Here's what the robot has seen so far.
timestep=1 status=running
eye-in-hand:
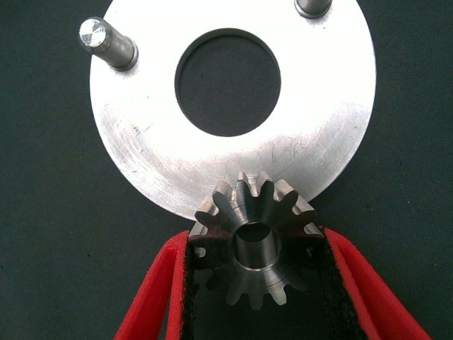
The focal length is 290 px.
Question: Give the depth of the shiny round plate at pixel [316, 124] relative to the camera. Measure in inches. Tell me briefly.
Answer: Estimated at 5.1 inches.

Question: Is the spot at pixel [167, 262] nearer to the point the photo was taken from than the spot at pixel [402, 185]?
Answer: Yes.

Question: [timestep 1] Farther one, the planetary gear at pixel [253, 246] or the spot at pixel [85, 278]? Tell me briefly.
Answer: The spot at pixel [85, 278] is the more distant one.

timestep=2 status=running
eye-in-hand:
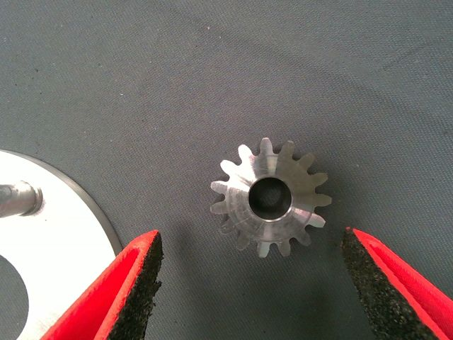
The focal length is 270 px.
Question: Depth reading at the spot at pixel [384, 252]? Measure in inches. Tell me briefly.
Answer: The depth is 3.2 inches.

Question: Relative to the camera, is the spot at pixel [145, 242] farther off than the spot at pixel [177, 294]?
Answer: No.

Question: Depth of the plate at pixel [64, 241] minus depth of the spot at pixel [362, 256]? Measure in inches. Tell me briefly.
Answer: Depth difference is 1.3 inches.

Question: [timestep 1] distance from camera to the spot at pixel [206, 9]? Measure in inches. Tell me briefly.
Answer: 5.1 inches, roughly.

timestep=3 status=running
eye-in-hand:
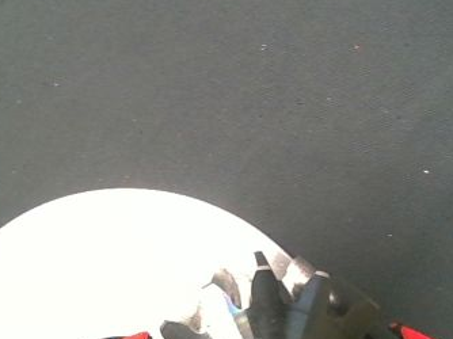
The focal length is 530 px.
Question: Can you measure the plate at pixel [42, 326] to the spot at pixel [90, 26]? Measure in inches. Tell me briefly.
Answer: ~3.6 inches

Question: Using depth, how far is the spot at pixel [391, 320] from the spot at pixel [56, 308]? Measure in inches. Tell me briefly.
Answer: I'd say 3.8 inches.

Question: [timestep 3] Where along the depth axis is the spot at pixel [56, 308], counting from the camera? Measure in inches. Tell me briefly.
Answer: 5.8 inches.

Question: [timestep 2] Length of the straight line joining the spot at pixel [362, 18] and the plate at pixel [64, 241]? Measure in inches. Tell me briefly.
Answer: My estimate is 6.3 inches.

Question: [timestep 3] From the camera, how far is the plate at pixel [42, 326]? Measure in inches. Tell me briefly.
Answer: Looks like 5.8 inches.

